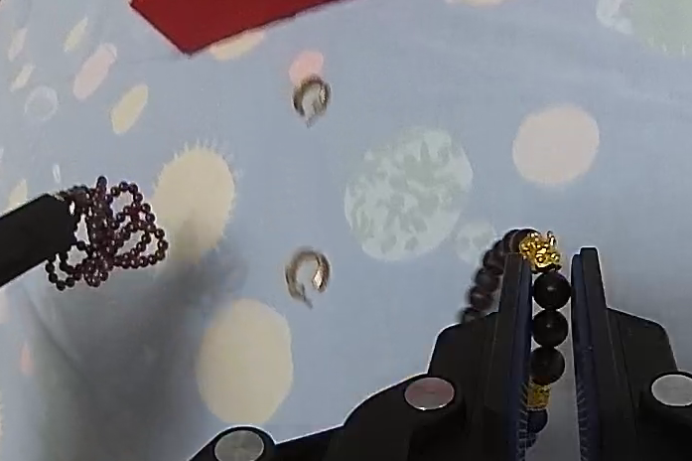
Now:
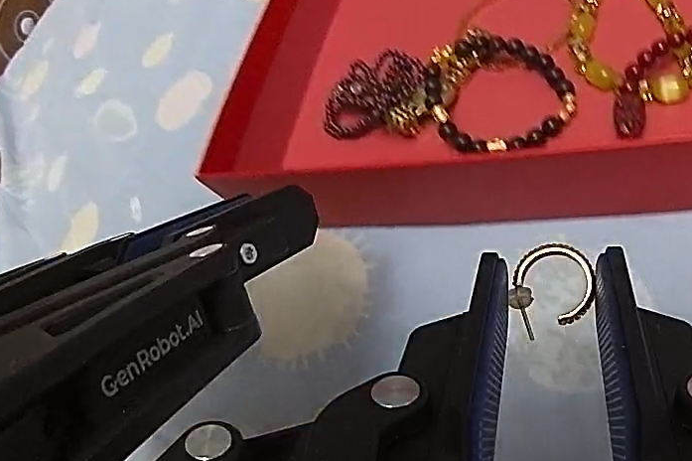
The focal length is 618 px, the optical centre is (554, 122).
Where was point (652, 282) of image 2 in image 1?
[470, 145]
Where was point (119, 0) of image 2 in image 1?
[44, 0]
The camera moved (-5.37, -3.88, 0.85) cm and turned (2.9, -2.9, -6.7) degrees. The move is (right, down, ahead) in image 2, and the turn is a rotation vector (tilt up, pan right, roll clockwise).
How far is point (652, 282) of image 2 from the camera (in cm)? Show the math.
Match in image 1: (470, 145)
Lens distortion: small
Without the rotation = (470, 145) rotated by (-2.9, 2.9, 6.7) degrees = (497, 168)
Disparity in x = 497 − 652 = -155 px
Pixels from centre = 497 − 554 = -57 px
Depth = (focal length × move right − pixels from centre × move ahead) / disparity = (618 × (-5.37) − (-57) × 0.85) / (-155) = (-3318.66 − (-48.45)) / (-155) = -3270.21 / (-155) = 21.1 cm
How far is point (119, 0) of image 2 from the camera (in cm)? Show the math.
Match in image 1: (44, 0)
Lens distortion: too large to triangulate
Depth ≈ 46.4 cm
